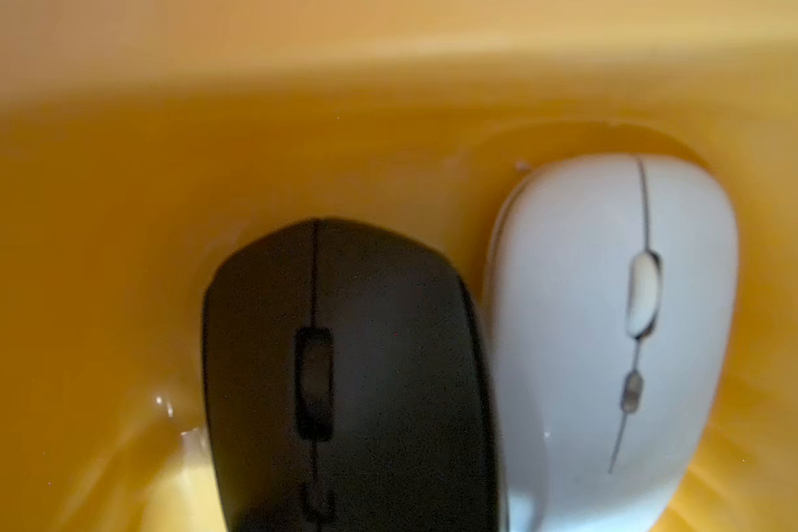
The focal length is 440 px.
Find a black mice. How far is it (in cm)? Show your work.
Location: (356, 454)
Opposite edges: (216, 478), (496, 434)
Span in the image = sqrt((496 - 216)^2 + (478 - 434)^2) = 283 px
Actual span: about 5.1 cm
Depth = focal length * actual span / span in the image = 440 * 5.1 / 283 = 7.9 cm
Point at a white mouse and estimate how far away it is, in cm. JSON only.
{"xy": [612, 251], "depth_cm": 8.1}
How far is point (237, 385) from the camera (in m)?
0.076
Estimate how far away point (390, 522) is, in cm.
7.3
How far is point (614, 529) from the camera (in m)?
0.107
